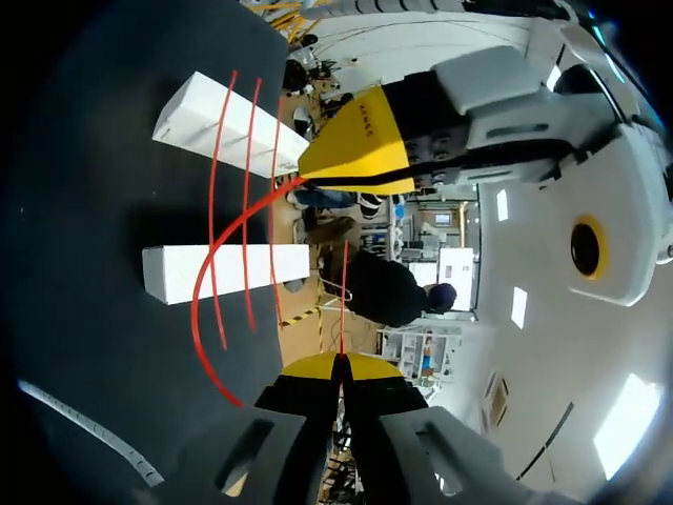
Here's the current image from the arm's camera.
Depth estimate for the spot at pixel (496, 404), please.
About 2.49 metres
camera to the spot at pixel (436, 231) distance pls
About 2.85 metres
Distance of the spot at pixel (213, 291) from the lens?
About 0.23 metres
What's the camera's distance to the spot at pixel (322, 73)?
About 1.88 metres
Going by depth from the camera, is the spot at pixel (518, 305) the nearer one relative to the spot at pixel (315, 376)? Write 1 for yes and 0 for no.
0
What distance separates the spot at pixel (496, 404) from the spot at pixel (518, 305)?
About 1.79 metres
